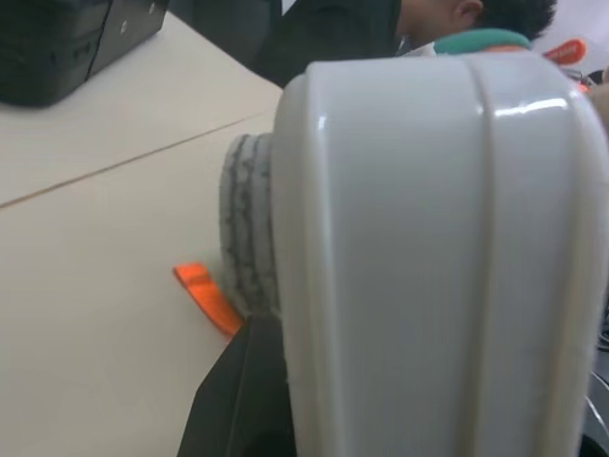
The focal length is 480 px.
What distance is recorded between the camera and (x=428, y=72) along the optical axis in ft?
0.206

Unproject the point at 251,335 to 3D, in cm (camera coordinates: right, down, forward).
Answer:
(-0.8, 1.6, 7.4)

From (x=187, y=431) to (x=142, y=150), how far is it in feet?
1.268

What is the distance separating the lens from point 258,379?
66mm

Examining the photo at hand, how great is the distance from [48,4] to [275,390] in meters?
0.407

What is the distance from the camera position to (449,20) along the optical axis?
0.850 metres

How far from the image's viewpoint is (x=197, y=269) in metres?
0.344

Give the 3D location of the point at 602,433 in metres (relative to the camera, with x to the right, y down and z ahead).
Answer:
(0.042, 0.029, 0.065)

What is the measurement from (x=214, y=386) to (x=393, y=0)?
2.977 feet

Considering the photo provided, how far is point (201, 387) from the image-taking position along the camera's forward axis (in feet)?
0.222

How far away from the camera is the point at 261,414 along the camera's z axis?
2.46 inches

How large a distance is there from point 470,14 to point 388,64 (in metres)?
0.898

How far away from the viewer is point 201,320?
31.4cm

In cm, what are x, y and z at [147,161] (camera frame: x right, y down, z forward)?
(-13.1, -5.5, 40.9)

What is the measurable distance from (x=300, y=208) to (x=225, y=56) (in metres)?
0.672

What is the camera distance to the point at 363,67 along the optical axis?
6.4cm

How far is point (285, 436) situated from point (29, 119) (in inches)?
15.32

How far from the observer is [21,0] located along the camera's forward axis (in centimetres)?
37.0
